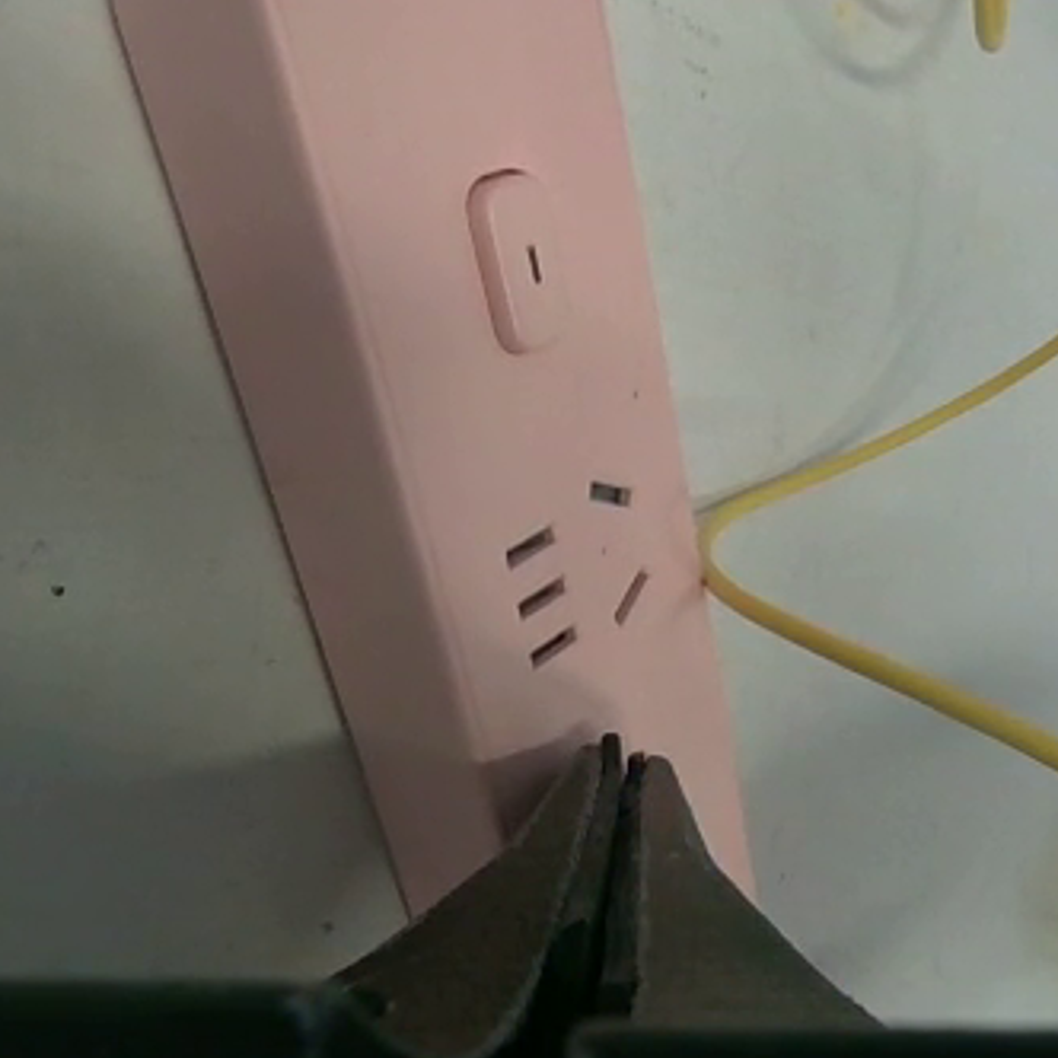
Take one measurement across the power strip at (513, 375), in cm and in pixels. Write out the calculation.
Physical size ≈ 4.7 cm
Edges: (248, 423), (665, 348)
Size in pixels = √((665 - 248)² + (423 - 348)²) = 424 px
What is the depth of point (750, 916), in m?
0.094
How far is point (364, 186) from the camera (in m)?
0.111
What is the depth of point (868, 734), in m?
0.267
